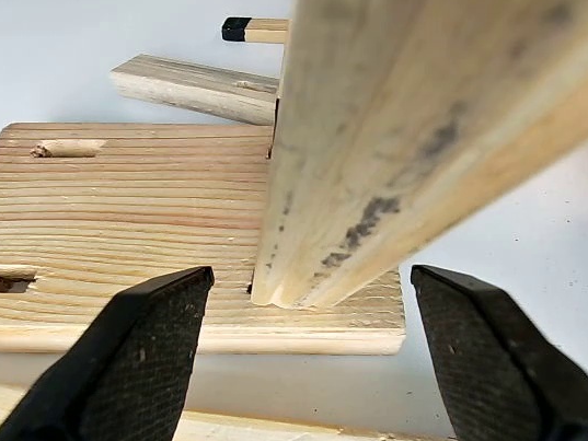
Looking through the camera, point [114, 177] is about 7.4 inches away.
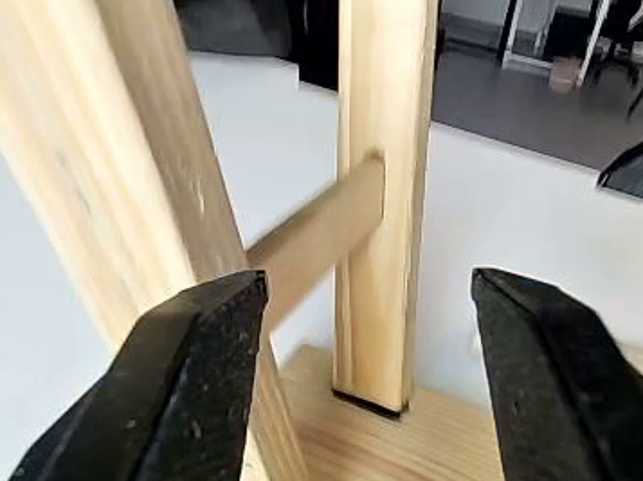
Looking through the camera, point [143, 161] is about 3.9 inches away.
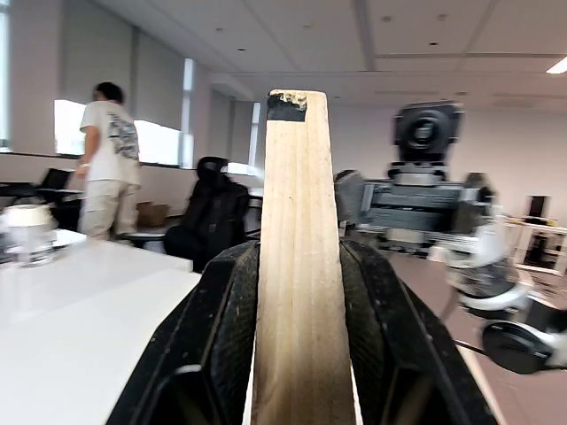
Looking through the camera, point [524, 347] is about 10.5 inches away.
